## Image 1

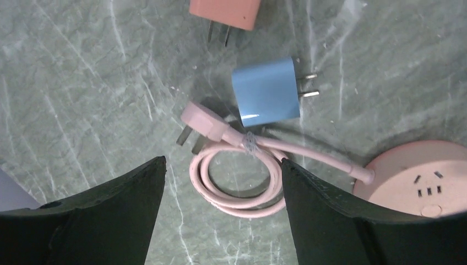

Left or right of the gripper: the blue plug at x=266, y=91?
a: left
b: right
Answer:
b
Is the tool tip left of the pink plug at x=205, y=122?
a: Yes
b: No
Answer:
b
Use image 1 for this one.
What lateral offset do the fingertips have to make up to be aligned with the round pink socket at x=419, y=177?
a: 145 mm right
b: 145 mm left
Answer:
a
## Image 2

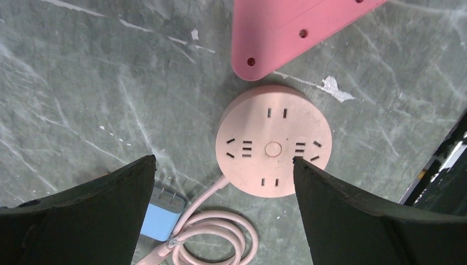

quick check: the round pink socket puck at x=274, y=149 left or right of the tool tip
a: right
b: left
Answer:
a
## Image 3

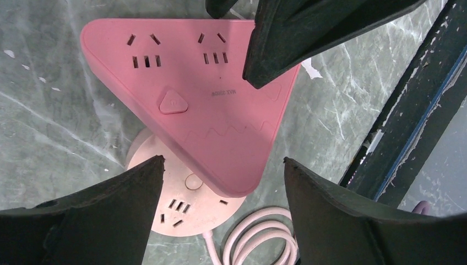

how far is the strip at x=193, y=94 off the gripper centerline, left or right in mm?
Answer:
17 mm left.
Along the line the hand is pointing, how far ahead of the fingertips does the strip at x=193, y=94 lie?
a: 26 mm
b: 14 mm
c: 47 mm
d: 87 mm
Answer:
a
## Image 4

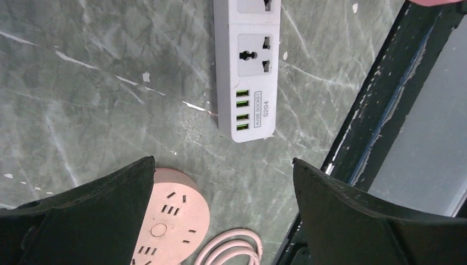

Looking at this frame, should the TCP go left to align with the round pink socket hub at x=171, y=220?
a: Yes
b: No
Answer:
a
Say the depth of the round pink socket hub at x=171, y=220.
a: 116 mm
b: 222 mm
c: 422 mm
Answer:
b
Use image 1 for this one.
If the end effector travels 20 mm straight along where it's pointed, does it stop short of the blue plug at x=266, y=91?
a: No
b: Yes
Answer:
b
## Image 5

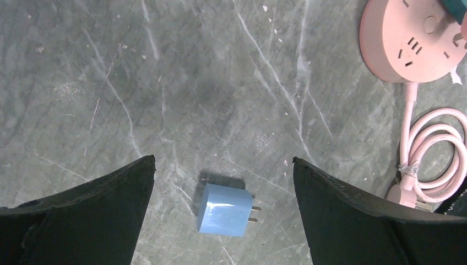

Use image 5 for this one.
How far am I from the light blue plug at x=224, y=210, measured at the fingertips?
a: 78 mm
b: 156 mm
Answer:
a
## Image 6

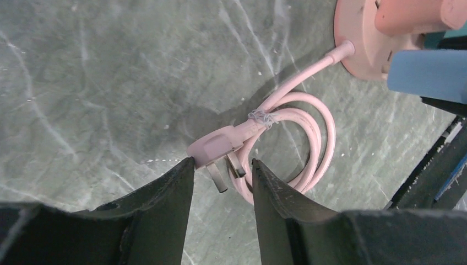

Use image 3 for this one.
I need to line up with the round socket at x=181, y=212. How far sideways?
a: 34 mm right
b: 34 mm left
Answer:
b
